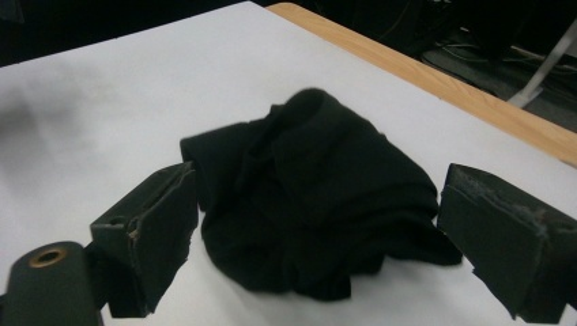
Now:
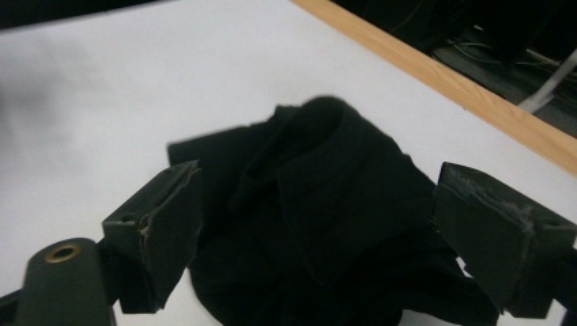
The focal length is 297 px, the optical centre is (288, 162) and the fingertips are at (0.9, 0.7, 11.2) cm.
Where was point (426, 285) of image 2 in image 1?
[403, 235]
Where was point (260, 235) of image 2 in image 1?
[263, 207]
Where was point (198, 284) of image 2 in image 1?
[212, 253]
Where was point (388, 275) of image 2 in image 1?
[370, 227]
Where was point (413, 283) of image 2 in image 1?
[391, 233]
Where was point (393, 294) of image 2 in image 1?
[375, 241]
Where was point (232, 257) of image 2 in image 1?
[240, 226]
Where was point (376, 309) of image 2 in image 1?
[361, 254]
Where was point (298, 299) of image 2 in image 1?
[296, 250]
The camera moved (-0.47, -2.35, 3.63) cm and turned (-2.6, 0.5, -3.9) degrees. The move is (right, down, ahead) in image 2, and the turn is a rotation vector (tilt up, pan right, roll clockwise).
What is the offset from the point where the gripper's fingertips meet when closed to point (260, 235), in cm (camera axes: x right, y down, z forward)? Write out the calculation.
In image 1: (263, 207)
Lens distortion: small
Corrected for the turn = (263, 207) rotated by (2.6, -0.5, 3.9) degrees = (258, 191)
Disparity in y = 191 - 235 = -44 px
Pixels from centre = 191 - 162 = 29 px
Depth = (focal length * move down - pixels from centre * move ahead) / disparity = (297 * (-2.35) - 29 * 3.63) / (-44) = (-697.95 - 105.27) / (-44) = -803.22 / (-44) = 18.3 cm
Right of the camera = (x - centre x) * depth / focal length = (260 - 288) * 18.3 / 297 = -1.7 cm
Down from the camera = (y - centre y) * depth / focal length = (235 - 162) * 18.3 / 297 = 4.5 cm
Offset = (right, down, depth) - fingertips = (-1.7, 4.5, 18.3) - (0.9, 0.7, 11.2) = (-2.6, 3.8, 7.1) cm
Between the fingers? no
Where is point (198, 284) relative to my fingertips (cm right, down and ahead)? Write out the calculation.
In image 1: (212, 253)
Lens distortion: small
Corrected for the turn = (212, 253) rotated by (2.6, -0.5, 3.9) degrees = (205, 233)
Disparity in y = 233 - 284 = -51 px
Pixels from centre = 233 - 162 = 71 px
Depth = (focal length * move down - pixels from centre * move ahead) / disparity = (297 * (-2.35) - 71 * 3.63) / (-51) = (-697.95 - 257.73) / (-51) = -955.68 / (-51) = 18.7 cm
Right of the camera = (x - centre x) * depth / focal length = (198 - 288) * 18.7 / 297 = -5.7 cm
Down from the camera = (y - centre y) * depth / focal length = (284 - 162) * 18.7 / 297 = 7.7 cm
Offset = (right, down, depth) - fingertips = (-5.7, 7.7, 18.7) - (0.9, 0.7, 11.2) = (-6.6, 7.0, 7.5) cm
Between the fingers? no
